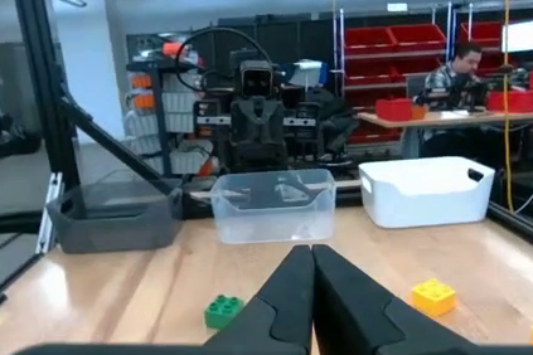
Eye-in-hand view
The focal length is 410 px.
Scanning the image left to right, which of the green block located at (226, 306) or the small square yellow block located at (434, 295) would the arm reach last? the small square yellow block
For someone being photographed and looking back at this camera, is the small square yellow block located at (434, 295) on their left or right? left
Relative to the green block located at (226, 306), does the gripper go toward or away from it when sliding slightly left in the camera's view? toward
